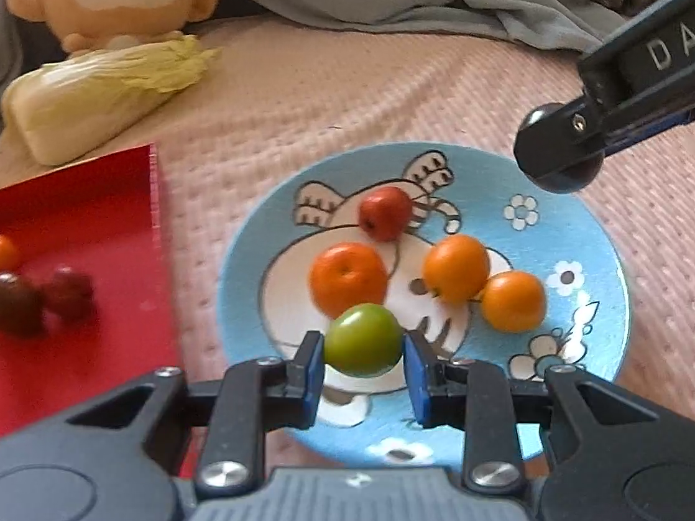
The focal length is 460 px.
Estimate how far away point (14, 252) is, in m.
0.238
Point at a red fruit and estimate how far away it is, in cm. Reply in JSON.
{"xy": [385, 214], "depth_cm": 25.3}
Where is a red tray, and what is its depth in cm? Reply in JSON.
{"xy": [43, 375], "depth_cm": 20.0}
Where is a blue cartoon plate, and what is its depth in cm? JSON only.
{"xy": [255, 270], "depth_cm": 23.5}
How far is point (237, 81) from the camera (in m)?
0.398
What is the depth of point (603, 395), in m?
0.081
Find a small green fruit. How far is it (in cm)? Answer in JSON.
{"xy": [362, 339], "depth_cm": 14.5}
